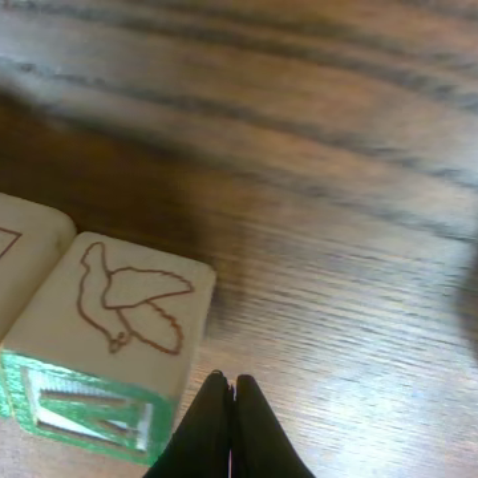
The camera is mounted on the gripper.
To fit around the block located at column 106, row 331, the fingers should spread 2.9 cm.
